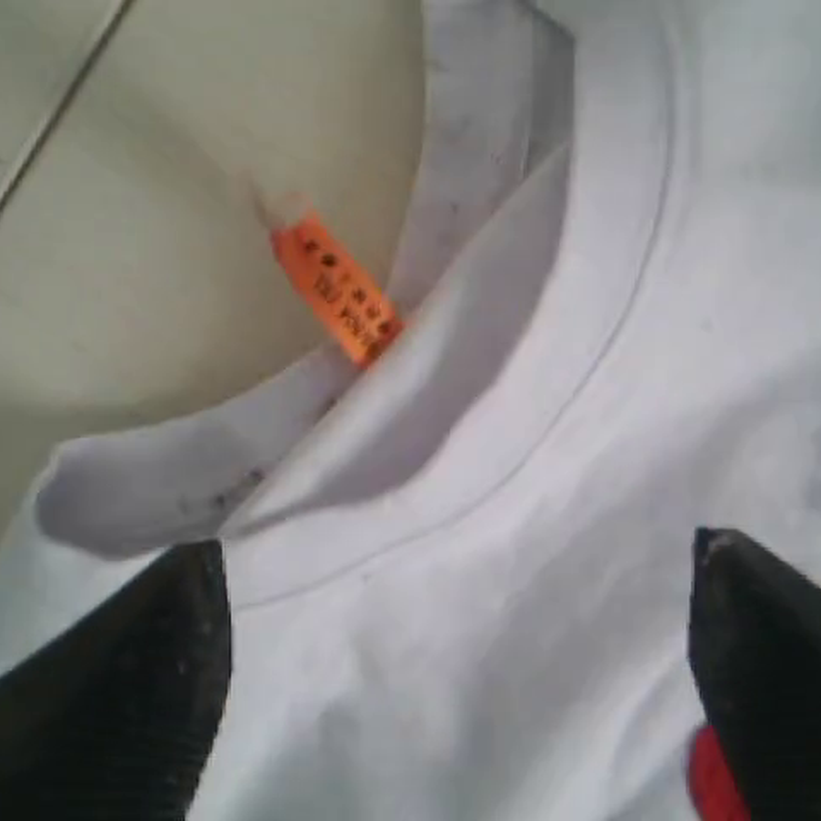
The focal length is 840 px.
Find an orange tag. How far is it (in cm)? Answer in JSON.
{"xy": [336, 293], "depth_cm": 18.0}
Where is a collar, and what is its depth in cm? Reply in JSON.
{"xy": [621, 257], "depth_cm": 18.7}
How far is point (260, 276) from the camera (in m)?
0.202
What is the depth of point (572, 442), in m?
0.191
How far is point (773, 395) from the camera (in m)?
0.187
